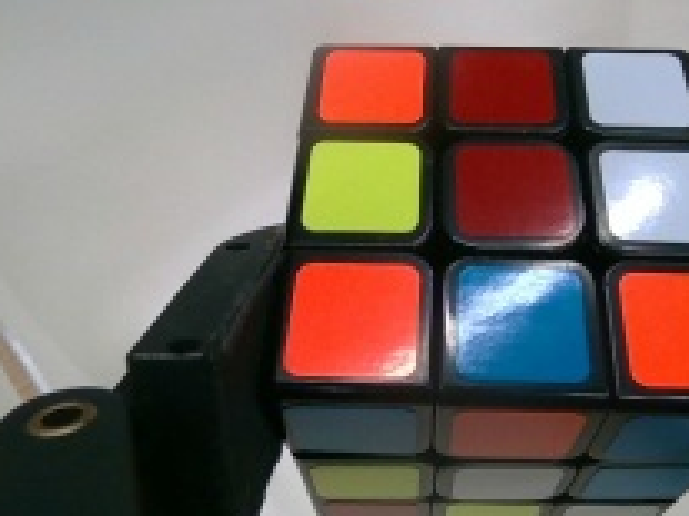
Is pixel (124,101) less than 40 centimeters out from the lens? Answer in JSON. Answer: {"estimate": true}
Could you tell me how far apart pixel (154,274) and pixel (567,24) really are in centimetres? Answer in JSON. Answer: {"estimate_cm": 19.7}
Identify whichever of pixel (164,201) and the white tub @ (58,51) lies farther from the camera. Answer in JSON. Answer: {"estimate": "pixel (164,201)"}
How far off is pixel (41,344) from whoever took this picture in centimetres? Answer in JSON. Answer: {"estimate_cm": 20.1}
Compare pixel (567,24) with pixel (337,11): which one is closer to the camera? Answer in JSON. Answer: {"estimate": "pixel (337,11)"}
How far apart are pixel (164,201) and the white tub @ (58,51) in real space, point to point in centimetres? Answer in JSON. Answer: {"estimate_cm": 6.8}
